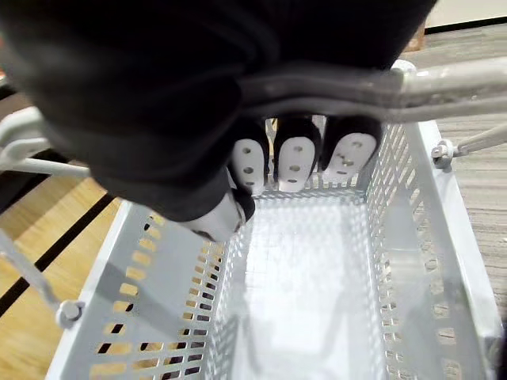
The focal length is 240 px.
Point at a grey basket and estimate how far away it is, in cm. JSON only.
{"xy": [354, 280], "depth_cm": 32.9}
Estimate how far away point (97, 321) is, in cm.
17.4
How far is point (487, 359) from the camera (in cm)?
9.7
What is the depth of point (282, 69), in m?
0.06
